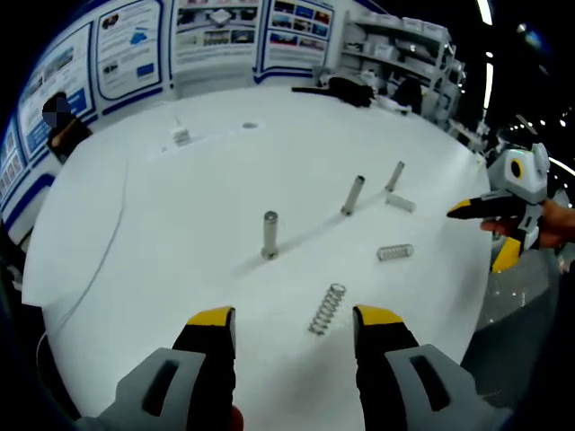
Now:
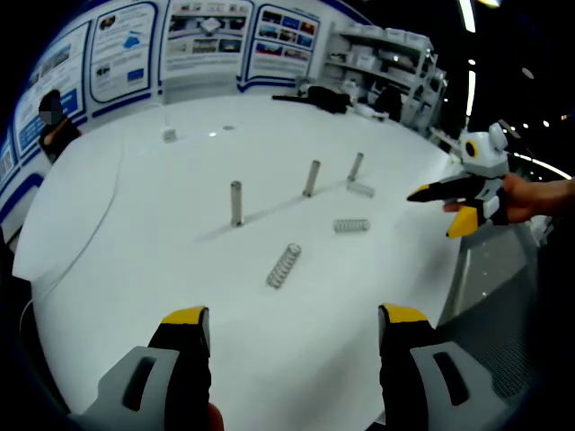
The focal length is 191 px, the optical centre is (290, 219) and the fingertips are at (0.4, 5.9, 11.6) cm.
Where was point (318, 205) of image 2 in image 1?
[358, 225]
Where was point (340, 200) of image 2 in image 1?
[381, 218]
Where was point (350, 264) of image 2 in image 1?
[394, 299]
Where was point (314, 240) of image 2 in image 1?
[357, 271]
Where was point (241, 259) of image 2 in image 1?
[278, 300]
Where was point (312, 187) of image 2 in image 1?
[353, 205]
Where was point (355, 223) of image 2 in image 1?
[399, 249]
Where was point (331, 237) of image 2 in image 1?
[374, 266]
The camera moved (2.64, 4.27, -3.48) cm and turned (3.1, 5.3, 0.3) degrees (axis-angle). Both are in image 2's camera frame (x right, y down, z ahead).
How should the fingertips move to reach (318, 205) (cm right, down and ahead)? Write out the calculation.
Same point in image 1: (358, 225)
Lens distortion: small
Corrected for the turn = (358, 225) rotated by (-3.1, -5.3, -0.3) degrees = (339, 235)
Parallax in y = 235 − 205 = 30 px
Pixels from centre = 235 − 219 = 16 px
Depth = (focal length × move down − pixels from centre × move ahead) / parallax = (191 × 4.27 − 16 × (-3.48)) / 30 = (815.57 − (-55.68)) / 30 = 871.25 / 30 = 29.0 cm
Right of the camera = (x − centre x) × depth / focal length = (318 − 290) × 29.0 / 191 = 4.3 cm
Down from the camera = (y − centre y) × depth / focal length = (205 − 219) × 29.0 / 191 = -2.1 cm
From the fingertips = (right, down, depth) − fingertips = (4.3, -2.1, 29.0) − (0.4, 5.9, 11.6) = (3.9, -8.0, 17.4) cm
Would the fingertips close on that exact spot? no
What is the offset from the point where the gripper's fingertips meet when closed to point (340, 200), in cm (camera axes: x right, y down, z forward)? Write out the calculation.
Same point in image 1: (381, 218)
Lens distortion: small
Corrected for the turn = (381, 218) rotated by (-3.1, -5.3, -0.3) degrees = (360, 228)
Parallax in y = 228 − 200 = 28 px
Pixels from centre = 228 − 219 = 9 px
Depth = (focal length × move down − pixels from centre × move ahead) / parallax = (191 × 4.27 − 9 × (-3.48)) / 28 = (815.57 − (-31.32)) / 28 = 846.89 / 28 = 30.2 cm
Right of the camera ≈ 8.1 cm
Down from the camera ≈ -3.1 cm
From the fingertips = (right, down, depth) − fingertips = (8.1, -3.1, 30.2) − (0.4, 5.9, 11.6) = (7.7, -9.0, 18.6) cm
Would the fingertips close on that exact spot? no
